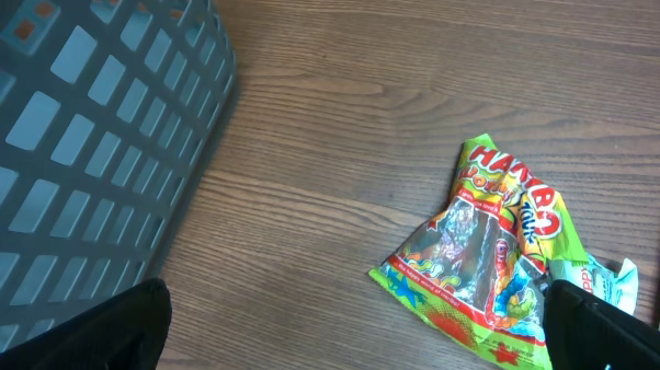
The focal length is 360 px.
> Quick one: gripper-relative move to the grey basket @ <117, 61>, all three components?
13.1 cm left / 4.2 cm up / 13.3 cm forward
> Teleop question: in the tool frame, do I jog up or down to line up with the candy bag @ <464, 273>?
down
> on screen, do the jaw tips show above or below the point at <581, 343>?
above
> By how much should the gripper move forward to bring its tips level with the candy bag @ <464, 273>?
approximately 13.6 cm
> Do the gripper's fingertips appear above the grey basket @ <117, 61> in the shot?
no
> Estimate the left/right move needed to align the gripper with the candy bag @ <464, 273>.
8.4 cm right
